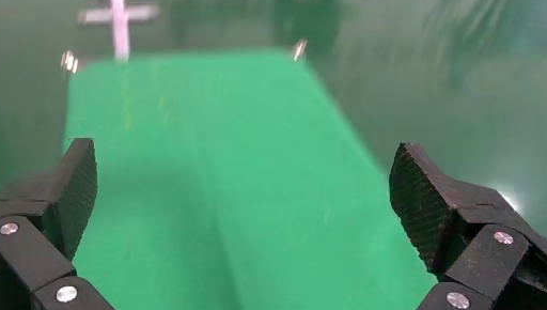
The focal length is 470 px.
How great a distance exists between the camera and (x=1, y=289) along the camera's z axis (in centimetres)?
9.4

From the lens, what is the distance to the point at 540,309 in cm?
10.3

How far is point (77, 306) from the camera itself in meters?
0.078

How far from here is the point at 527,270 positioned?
0.106m

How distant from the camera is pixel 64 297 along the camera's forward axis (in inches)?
3.13
